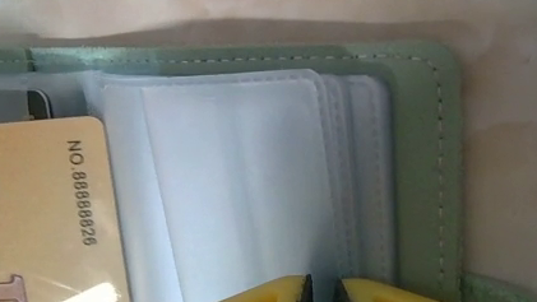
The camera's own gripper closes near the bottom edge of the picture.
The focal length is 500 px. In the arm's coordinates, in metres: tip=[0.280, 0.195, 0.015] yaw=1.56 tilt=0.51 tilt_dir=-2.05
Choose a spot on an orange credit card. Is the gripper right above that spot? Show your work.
Orange credit card: pixel (7, 246)
Where the gripper would land: (330, 298)
Gap right in the image ≈ -0.072 m
Gap up in the image ≈ 0.001 m
Image right, in the arm's axes = (cos(yaw), sin(yaw)) = (cos(1.56), sin(1.56)) = (0.011, 1.000)
Image up, in the arm's axes = (-sin(yaw), cos(yaw)) = (-1.000, 0.011)
Move = gap right × image right + gap up × image up = -0.072 × (0.011, 1.000) + 0.001 × (-1.000, 0.011) = (-0.002, -0.072) m
Target = tip + move = (0.280, 0.195) + (-0.002, -0.072) = (0.278, 0.123) m
Length of the move = √((-0.002)² + (-0.072)²) = 0.072 m
Lined up (within 0.02 m)? 0.072 ≥ 0.02, so no
